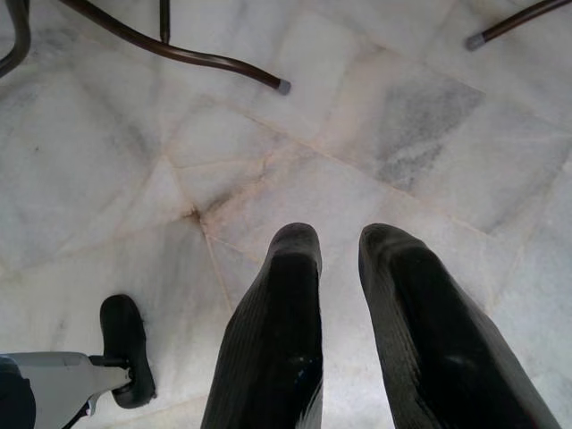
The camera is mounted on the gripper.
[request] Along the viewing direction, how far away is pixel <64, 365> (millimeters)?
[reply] about 406 mm
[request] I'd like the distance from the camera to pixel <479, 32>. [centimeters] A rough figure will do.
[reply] about 73 cm
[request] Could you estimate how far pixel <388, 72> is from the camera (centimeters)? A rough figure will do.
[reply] about 72 cm
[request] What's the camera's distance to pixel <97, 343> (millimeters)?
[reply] about 660 mm
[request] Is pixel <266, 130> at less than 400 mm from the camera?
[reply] nope
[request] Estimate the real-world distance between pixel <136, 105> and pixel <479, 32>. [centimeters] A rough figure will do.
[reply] about 72 cm
